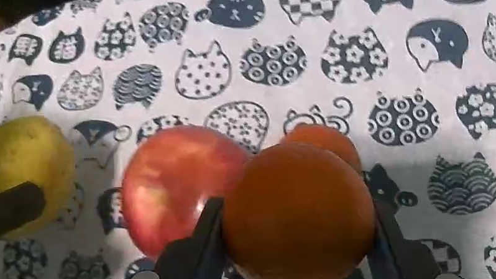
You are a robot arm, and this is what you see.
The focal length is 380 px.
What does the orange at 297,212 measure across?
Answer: 40 mm
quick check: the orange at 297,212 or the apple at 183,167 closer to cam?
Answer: The orange
